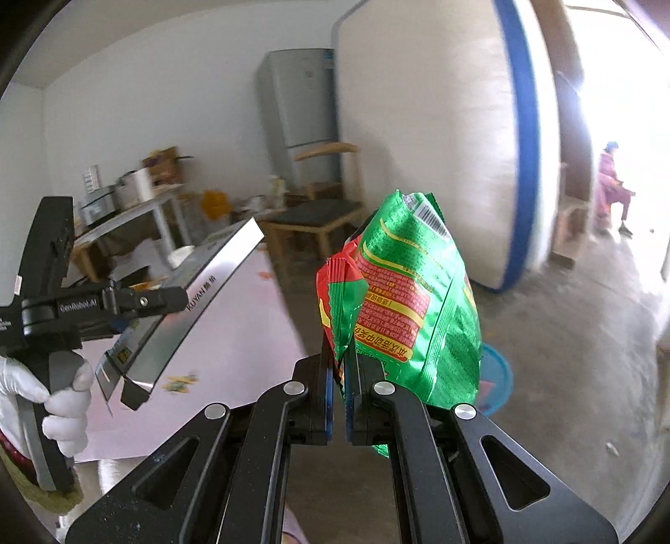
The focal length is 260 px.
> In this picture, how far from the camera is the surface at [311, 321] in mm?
1135 mm
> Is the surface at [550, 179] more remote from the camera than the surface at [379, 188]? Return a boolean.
false
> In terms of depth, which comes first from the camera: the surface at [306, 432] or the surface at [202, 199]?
the surface at [306, 432]
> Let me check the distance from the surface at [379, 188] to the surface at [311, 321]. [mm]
955 mm
